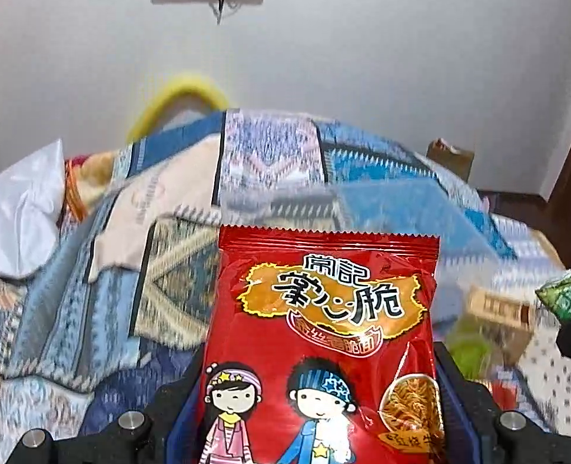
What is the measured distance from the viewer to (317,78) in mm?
1354

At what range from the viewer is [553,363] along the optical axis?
262 mm

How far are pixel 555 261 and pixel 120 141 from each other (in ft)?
4.85

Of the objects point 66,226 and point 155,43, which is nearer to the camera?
point 66,226

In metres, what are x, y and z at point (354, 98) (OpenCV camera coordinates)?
(0.276, -0.565, 1.427)

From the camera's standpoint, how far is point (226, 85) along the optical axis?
131.3 cm

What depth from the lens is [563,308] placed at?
0.13 meters

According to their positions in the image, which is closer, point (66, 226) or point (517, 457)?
point (517, 457)

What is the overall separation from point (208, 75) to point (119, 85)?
0.35 m

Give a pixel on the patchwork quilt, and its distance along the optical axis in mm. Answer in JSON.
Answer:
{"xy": [29, 323], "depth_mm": 313}

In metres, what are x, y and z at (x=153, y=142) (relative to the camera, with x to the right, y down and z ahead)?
(-0.270, -0.182, 0.686)

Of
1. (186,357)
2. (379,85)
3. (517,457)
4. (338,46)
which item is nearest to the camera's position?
(517,457)

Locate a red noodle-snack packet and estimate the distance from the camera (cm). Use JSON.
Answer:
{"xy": [323, 363], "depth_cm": 9.3}

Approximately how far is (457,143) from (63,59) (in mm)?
1812

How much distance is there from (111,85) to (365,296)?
4.687 feet

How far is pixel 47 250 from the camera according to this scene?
62.8 cm

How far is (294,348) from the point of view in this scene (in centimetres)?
9.7

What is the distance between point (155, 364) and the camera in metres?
0.28

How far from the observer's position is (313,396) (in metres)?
0.09
